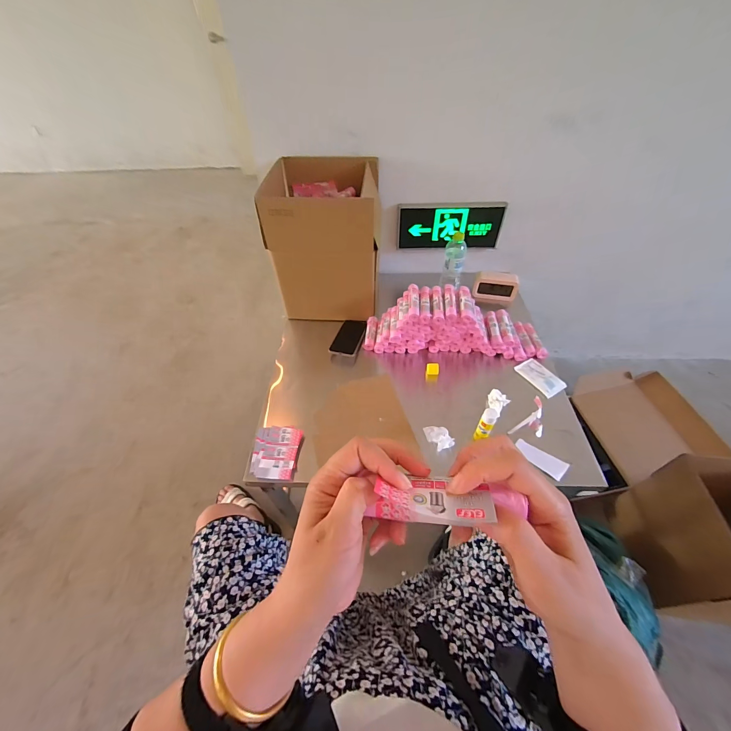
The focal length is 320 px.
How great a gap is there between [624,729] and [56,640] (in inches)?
55.94

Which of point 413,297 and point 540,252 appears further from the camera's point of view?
point 540,252

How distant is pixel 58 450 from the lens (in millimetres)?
1286

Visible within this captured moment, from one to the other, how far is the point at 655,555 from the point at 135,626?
1.501 metres

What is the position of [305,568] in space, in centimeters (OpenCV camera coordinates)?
(-3.8, 12.9, 20.7)

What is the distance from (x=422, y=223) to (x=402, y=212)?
82 mm

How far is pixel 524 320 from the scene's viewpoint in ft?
3.666

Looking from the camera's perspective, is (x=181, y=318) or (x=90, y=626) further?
(x=181, y=318)

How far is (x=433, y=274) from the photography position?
4.016 feet

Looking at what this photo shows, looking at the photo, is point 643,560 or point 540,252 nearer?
point 643,560

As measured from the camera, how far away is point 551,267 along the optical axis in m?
1.723

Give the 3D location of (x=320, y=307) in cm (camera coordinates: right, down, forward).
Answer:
(-14.1, -18.2, 101.4)

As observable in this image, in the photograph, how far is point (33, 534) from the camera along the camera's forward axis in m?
1.175

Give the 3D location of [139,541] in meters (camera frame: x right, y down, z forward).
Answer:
(-0.758, 0.590, 1.090)

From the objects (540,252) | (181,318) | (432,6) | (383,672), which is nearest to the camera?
(383,672)

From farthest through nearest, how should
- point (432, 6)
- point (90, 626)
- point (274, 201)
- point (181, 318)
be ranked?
point (181, 318) > point (432, 6) > point (90, 626) > point (274, 201)

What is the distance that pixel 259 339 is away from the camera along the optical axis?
1.850m

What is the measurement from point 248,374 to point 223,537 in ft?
3.930

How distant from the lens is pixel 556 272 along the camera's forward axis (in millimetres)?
1726

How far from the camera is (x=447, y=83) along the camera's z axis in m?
1.193

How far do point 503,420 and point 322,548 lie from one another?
0.771m

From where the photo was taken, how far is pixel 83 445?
132.1 cm

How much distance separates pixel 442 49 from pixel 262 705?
1.639 m
